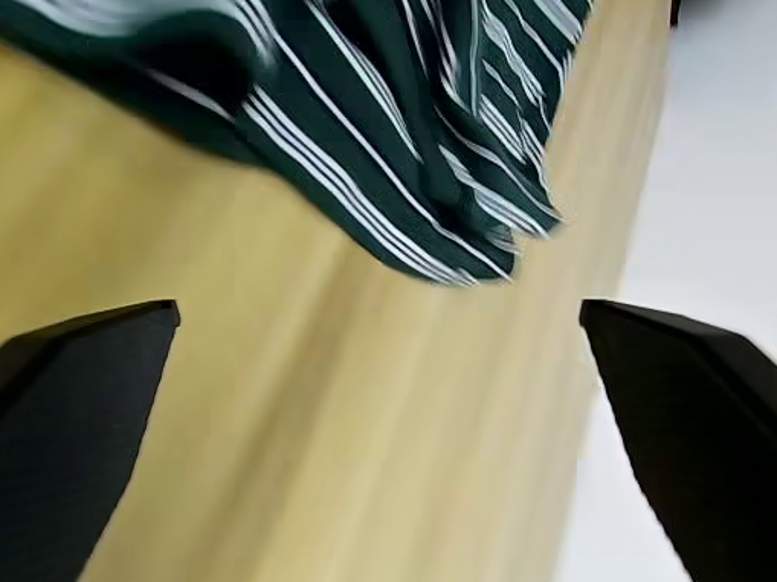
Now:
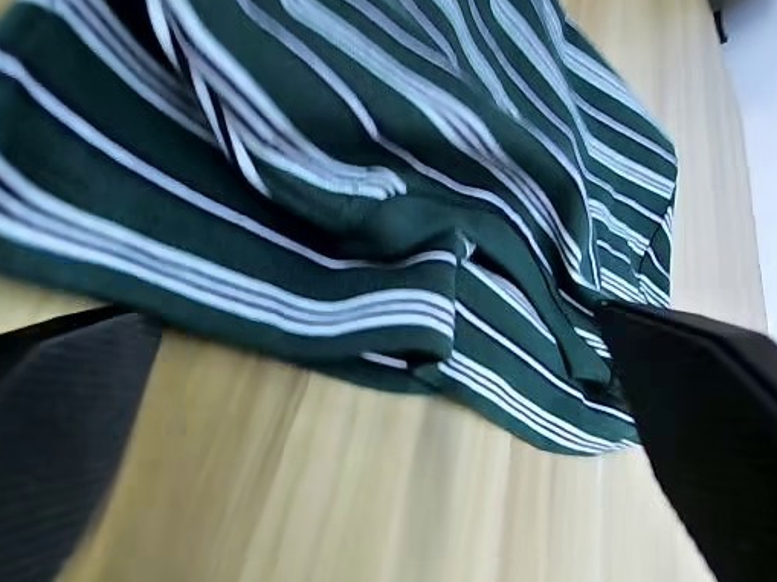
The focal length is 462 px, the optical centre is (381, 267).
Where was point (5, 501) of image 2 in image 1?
on the gripper
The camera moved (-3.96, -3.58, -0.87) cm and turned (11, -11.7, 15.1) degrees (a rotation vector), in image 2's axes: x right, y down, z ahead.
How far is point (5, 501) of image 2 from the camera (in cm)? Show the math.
Same point in image 1: it moves with the camera, so can't triangulate
Depth by eye ≈ 5.7 cm
